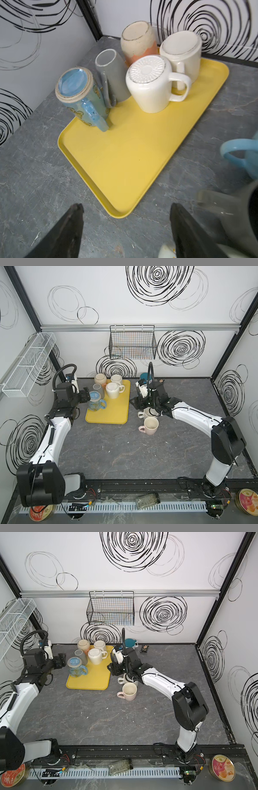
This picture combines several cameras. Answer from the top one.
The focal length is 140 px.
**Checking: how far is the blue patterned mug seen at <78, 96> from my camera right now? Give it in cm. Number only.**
27.4

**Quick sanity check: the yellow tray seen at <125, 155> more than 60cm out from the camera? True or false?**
false

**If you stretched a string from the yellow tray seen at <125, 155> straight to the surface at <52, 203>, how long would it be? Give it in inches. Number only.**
7.5

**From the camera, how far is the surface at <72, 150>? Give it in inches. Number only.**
14.4

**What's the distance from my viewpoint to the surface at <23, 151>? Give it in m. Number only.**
0.424

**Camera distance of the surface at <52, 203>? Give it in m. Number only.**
0.320

